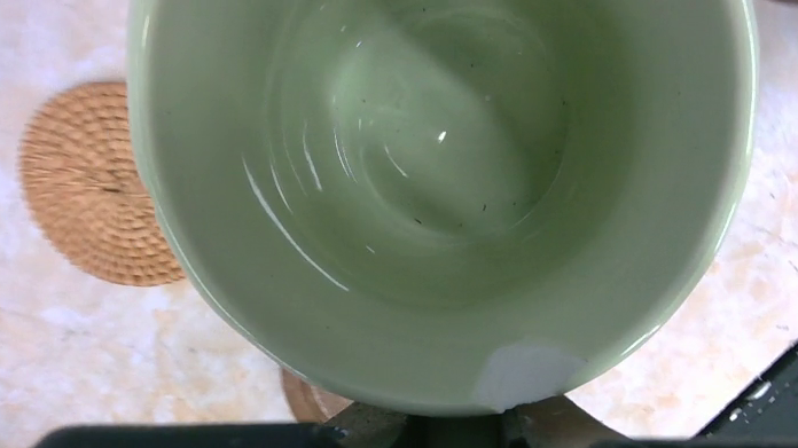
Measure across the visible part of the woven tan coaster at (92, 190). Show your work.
Actual size ≈ 9.2 cm
Edge pixels: (59, 93), (119, 283)
Apparent size = √((119 - 59)² + (283 - 93)²) = 199 px
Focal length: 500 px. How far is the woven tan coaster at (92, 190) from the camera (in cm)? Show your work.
Depth = focal length × actual size / apparent size = 500 × 9.2 / 199 = 23.1 cm
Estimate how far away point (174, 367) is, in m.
0.267
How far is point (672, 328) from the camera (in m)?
0.257
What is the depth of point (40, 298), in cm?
25.7
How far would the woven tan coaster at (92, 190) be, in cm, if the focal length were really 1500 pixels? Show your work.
Depth = focal length × actual size / apparent size = 1500 × 9.2 / 199 = 69.3 cm
